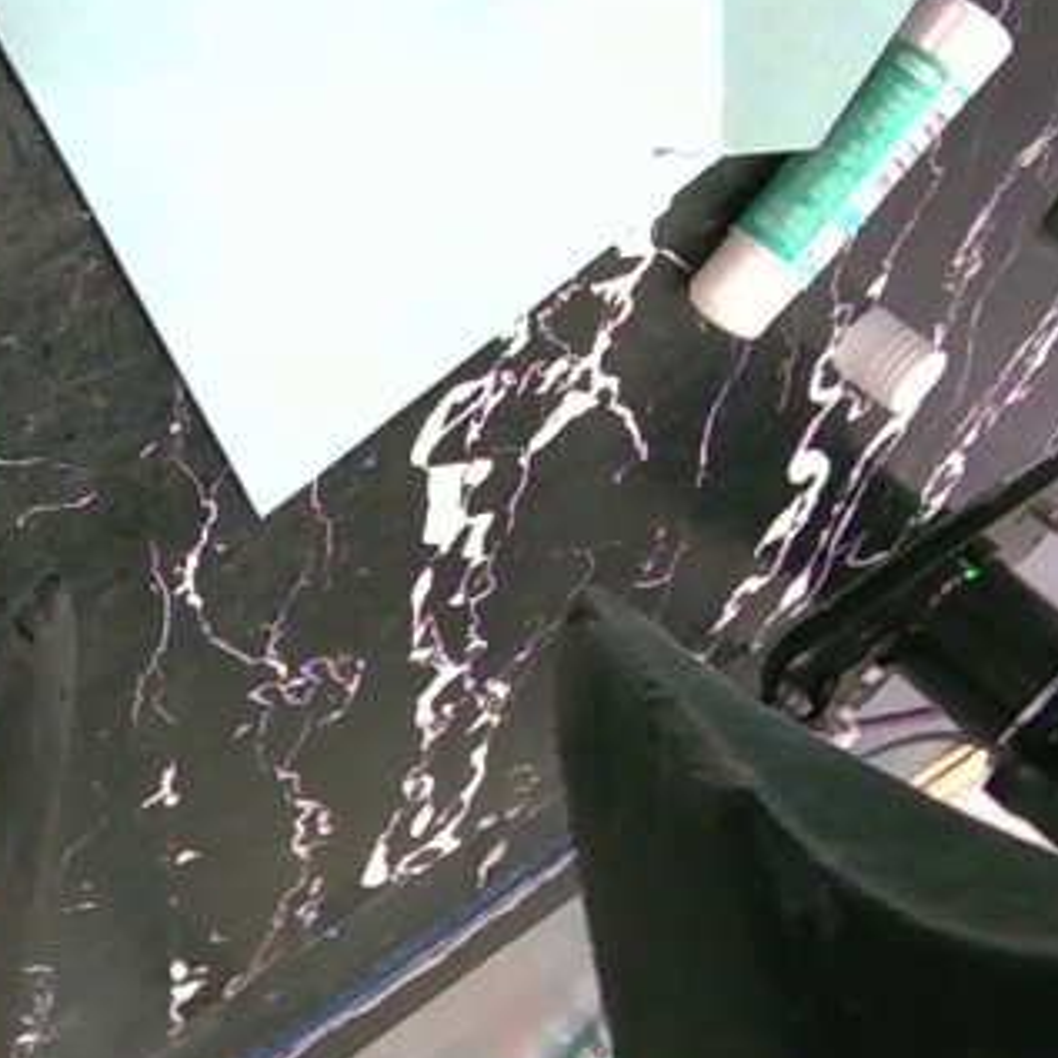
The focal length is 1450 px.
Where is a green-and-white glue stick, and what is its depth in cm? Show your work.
Position in the image: (829, 188)
Edge pixels: (719, 325), (979, 7)
Size in pixels = sqrt((979 - 719)^2 + (325 - 7)^2) = 411 px
True size ≈ 7.7 cm
Depth = focal length * true size / size in pixels = 1450 * 7.7 / 411 = 27.2 cm
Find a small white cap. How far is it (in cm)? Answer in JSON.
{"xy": [889, 358], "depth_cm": 36.4}
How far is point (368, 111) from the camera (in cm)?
20.5
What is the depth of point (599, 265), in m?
0.276
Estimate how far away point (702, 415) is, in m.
0.347
